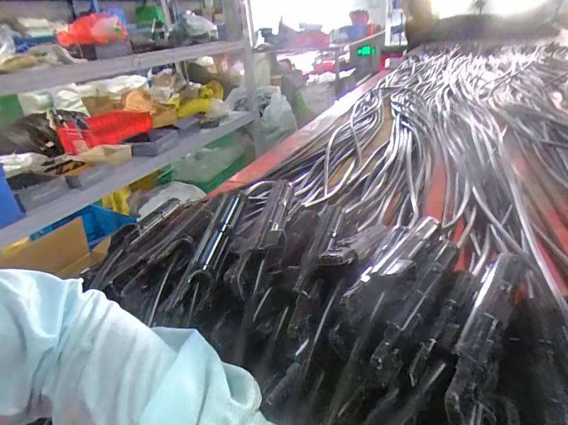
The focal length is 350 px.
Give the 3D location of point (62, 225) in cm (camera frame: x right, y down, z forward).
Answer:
(-85.2, 5.0, 136.0)

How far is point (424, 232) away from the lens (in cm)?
36.6

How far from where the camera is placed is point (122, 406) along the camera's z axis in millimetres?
229

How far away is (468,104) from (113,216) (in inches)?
75.70

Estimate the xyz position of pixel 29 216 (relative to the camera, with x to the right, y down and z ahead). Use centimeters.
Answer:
(-94.6, 1.3, 131.5)

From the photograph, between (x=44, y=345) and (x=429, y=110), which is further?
(x=429, y=110)

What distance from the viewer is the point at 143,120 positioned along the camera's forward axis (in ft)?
6.94

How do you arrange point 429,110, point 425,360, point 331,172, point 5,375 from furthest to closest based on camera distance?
1. point 429,110
2. point 331,172
3. point 425,360
4. point 5,375

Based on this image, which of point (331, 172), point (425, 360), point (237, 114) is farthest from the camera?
point (237, 114)

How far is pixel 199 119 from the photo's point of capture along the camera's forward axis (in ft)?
7.06

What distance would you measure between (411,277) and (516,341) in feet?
0.37

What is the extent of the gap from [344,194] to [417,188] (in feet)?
0.45

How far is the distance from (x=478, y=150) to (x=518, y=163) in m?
0.10

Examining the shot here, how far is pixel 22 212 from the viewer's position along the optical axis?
1.32m

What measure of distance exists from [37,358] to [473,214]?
56.7 centimetres

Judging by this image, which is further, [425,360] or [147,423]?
[425,360]

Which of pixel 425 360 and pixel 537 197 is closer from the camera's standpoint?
pixel 425 360

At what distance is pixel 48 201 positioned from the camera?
53.68 inches

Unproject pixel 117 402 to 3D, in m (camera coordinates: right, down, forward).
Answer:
(-0.108, 0.123, 0.229)

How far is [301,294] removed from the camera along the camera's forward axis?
300mm

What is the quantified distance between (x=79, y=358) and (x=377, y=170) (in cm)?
61.2

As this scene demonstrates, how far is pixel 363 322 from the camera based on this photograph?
27.1 centimetres

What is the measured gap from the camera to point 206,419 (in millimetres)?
209
